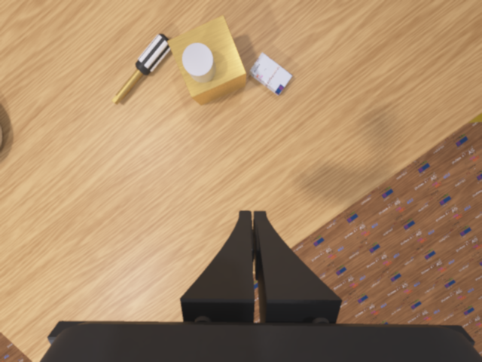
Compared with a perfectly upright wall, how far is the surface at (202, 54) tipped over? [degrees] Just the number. 90
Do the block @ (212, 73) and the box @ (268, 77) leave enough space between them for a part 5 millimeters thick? Yep
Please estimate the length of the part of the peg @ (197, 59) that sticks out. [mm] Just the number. 30
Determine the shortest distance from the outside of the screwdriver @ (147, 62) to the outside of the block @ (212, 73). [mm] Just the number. 16
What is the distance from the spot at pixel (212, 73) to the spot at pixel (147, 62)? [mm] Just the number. 112
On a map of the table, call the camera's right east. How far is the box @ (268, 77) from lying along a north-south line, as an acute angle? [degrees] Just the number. 56
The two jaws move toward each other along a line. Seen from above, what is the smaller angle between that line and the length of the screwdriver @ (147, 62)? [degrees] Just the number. 47
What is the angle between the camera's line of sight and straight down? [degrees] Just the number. 10
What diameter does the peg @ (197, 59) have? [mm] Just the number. 31
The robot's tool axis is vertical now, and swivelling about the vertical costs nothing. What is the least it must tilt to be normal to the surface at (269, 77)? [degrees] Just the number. 0
